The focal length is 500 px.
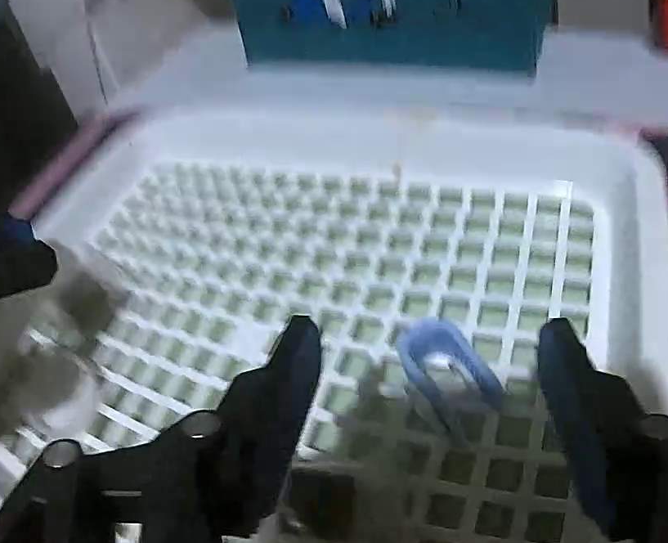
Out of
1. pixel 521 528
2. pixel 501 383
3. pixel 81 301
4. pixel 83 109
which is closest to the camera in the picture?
pixel 521 528

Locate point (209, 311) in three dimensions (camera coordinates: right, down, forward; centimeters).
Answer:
(-5.7, 1.9, 22.6)

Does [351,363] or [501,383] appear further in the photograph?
[351,363]

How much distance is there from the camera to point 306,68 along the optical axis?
403 mm

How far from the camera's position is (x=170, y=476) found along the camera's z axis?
0.234 ft

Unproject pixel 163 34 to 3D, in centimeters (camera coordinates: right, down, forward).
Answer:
(-21.4, -26.9, 52.7)

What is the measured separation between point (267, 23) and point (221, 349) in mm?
303

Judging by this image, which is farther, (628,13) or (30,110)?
(30,110)

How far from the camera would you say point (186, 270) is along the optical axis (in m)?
0.248

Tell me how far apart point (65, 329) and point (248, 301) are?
10.7cm

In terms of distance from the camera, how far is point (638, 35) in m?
0.335

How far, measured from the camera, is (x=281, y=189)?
0.270 meters

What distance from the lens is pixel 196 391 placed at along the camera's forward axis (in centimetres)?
19.9

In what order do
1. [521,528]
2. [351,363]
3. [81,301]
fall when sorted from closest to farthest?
[521,528] < [351,363] < [81,301]

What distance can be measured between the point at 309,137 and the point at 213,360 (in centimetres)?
13.2

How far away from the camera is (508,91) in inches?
12.31

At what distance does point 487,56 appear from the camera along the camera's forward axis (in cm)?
32.7

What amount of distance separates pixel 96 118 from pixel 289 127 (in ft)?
0.846

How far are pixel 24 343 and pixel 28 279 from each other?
8.8 centimetres

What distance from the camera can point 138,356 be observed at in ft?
0.714

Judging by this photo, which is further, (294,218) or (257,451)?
(294,218)

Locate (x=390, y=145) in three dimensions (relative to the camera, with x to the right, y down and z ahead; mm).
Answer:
(28, -64, 251)

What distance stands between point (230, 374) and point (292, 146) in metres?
0.136
